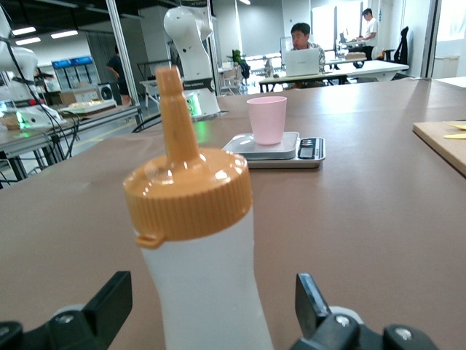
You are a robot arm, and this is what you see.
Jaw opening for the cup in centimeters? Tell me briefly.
That'd be about 6.4 centimeters.
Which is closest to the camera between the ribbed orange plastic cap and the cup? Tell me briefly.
The ribbed orange plastic cap is closer to the camera.
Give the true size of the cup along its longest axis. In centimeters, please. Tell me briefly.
Estimated 10.0 centimeters.
